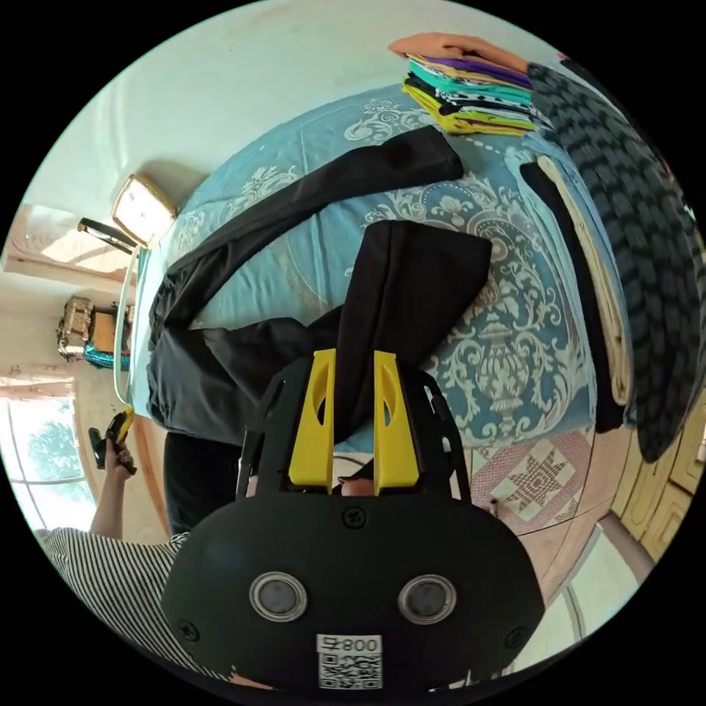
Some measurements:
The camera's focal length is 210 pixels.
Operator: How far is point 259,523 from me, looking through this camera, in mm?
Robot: 41 mm.
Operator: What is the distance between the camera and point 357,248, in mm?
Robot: 285 mm.
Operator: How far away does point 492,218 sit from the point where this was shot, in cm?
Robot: 21.7 cm.
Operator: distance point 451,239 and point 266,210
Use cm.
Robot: 35.9 cm.
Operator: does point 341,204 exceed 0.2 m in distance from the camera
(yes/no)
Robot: Yes.
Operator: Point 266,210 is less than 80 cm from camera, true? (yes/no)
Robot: Yes.
